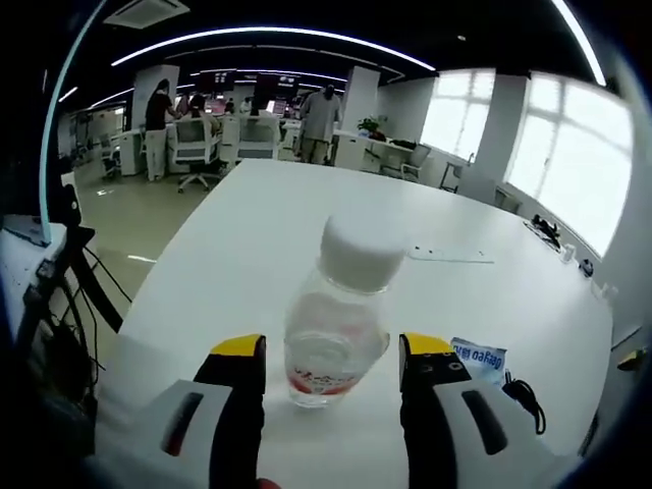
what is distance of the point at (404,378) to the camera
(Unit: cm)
~7.3 centimetres.

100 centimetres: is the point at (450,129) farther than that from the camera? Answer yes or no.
Yes.

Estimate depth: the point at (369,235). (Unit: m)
~0.074 metres.

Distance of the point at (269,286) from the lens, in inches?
~10.9 inches.

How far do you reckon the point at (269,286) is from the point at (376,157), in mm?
~3819 millimetres.

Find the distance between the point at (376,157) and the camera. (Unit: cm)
~363.6 centimetres.

